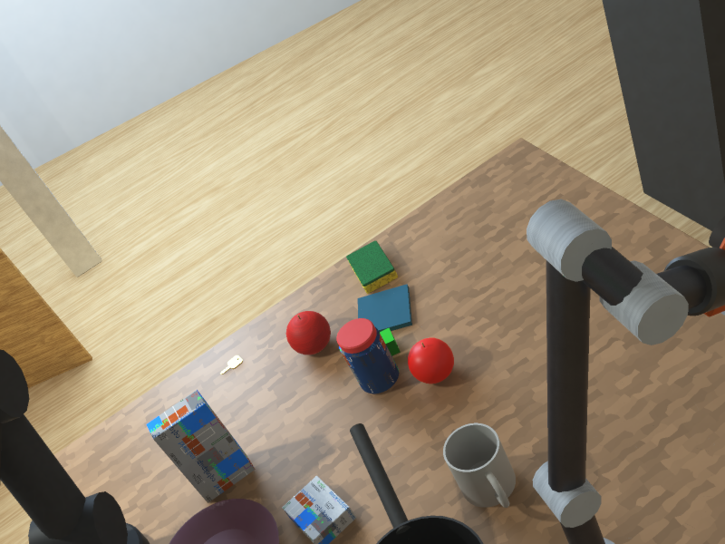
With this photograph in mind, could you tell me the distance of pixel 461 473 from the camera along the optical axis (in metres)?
1.235

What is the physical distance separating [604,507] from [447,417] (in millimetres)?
289

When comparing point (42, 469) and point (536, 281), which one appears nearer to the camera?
point (42, 469)

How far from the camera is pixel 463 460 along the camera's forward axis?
51.82 inches

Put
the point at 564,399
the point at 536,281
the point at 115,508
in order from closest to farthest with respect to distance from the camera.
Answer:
the point at 564,399 → the point at 115,508 → the point at 536,281

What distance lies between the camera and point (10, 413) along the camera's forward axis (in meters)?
1.220

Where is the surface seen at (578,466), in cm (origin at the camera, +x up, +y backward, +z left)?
(-20.7, -98.5, -23.1)

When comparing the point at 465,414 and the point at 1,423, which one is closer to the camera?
the point at 1,423

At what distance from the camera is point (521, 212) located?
1.697m

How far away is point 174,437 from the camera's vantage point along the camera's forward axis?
54.24 inches

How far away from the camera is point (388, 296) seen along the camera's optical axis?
164.9 cm

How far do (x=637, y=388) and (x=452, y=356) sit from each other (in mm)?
286

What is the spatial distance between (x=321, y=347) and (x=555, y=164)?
1.893 feet

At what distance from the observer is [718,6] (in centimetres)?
210.2

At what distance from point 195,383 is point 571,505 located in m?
0.869

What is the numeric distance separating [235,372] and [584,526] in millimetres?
794

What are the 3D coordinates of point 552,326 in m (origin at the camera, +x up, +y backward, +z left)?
(-0.052, -0.879, -0.181)

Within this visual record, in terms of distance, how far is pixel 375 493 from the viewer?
136.7 cm

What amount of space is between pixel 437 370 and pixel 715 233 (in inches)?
22.09

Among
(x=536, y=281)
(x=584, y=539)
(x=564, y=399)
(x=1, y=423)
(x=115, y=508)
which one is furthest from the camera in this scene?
(x=536, y=281)

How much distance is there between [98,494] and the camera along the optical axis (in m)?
1.366

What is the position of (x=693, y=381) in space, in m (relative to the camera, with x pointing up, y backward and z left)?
(-0.155, -1.306, -0.469)
